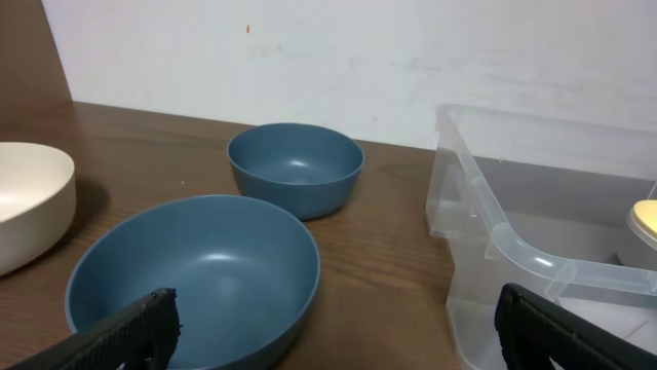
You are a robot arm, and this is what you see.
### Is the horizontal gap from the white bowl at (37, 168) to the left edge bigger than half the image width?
No.

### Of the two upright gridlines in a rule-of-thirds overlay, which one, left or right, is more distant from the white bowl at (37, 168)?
Right.

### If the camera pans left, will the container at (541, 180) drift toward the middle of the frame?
No.

